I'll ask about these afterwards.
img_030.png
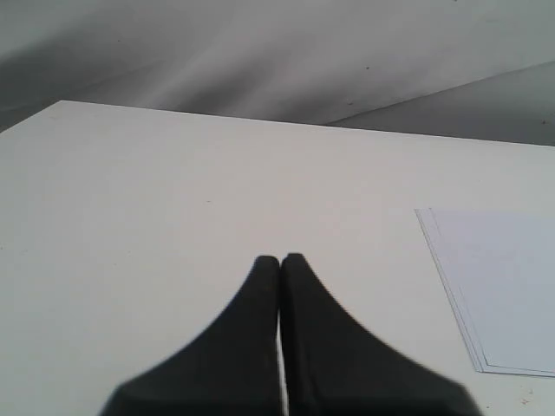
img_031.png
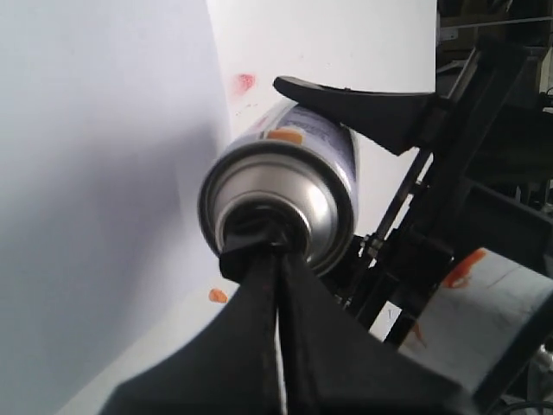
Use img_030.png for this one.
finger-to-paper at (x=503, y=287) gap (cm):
34.1
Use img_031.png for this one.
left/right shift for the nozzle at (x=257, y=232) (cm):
left by 0.7
